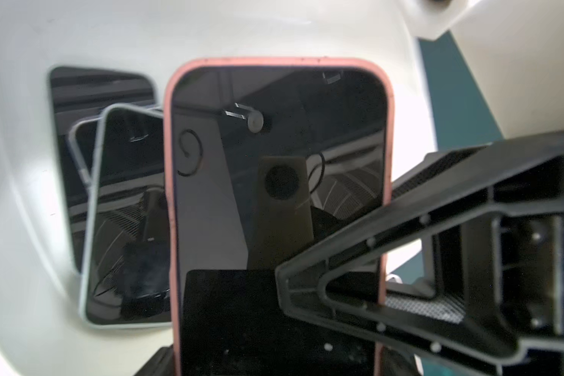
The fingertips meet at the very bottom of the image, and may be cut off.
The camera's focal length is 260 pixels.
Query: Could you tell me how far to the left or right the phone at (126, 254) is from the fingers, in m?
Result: My estimate is 0.103 m to the left.
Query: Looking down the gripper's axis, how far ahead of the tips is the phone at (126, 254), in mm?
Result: Around 83 mm forward.
